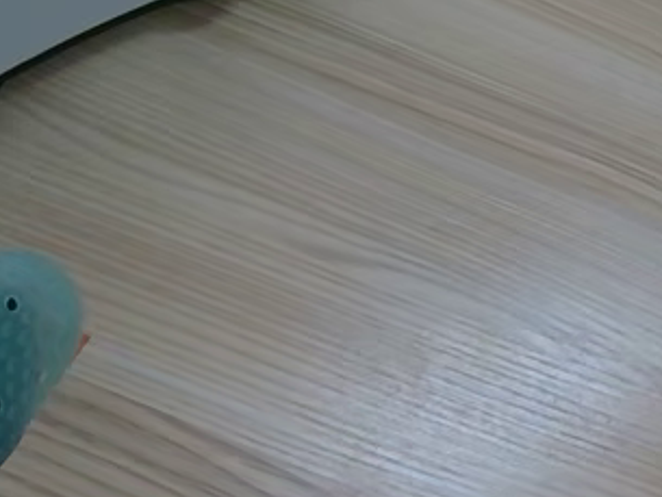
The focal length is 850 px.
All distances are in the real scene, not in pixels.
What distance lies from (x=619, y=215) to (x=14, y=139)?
24.4cm

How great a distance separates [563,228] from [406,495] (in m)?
0.135

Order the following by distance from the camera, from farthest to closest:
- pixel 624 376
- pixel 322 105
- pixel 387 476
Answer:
pixel 322 105 > pixel 624 376 > pixel 387 476

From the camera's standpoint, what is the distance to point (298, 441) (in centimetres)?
29.1

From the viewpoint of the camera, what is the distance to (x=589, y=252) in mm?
346

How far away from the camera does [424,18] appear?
40.4cm

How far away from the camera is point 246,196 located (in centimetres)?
34.0

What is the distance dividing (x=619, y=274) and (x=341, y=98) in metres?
0.140

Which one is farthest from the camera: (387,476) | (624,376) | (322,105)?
(322,105)

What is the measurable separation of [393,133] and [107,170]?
0.380ft

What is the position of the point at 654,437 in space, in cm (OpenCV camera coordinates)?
(12.2, 7.2, 30.5)

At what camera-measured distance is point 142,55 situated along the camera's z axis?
370 millimetres

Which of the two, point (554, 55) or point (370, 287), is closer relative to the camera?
point (370, 287)

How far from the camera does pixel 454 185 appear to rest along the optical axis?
1.166ft

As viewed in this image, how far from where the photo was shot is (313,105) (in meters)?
0.368

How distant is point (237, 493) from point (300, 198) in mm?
119

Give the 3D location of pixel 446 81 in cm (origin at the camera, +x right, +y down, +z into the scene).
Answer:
(5.3, -7.6, 38.5)

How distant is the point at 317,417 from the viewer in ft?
0.971

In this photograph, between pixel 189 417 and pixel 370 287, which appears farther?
pixel 370 287

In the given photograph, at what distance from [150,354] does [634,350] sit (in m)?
0.183

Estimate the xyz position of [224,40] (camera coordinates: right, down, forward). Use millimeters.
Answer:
(-44, -89, 380)

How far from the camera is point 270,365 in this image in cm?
30.4

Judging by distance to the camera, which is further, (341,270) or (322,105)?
(322,105)
